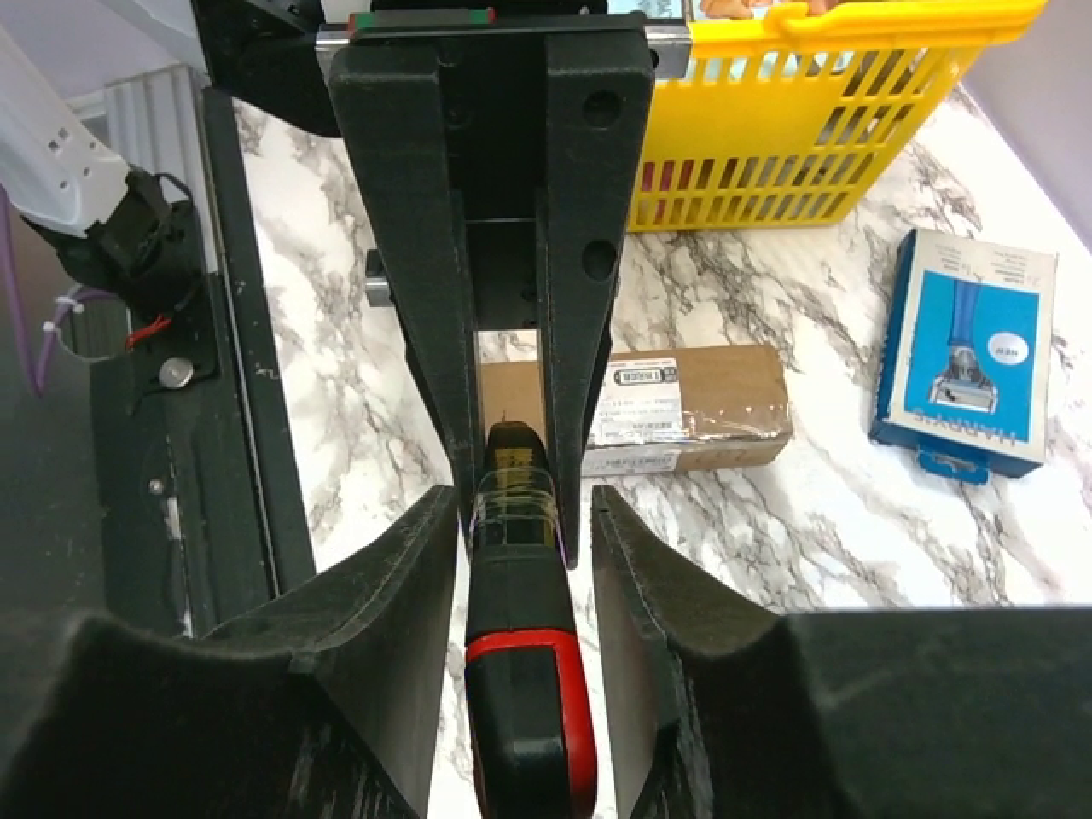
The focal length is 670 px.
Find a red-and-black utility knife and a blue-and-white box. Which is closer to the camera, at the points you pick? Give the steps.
Red-and-black utility knife: pixel (529, 707), depth ≈ 9.1 cm
Blue-and-white box: pixel (961, 396), depth ≈ 51.5 cm
Compare the depths: 9.1 < 51.5
Answer: red-and-black utility knife
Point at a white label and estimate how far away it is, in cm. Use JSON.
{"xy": [638, 410], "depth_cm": 47.1}
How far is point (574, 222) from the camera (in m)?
0.146
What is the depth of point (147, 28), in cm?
25.0
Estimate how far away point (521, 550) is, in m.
0.121
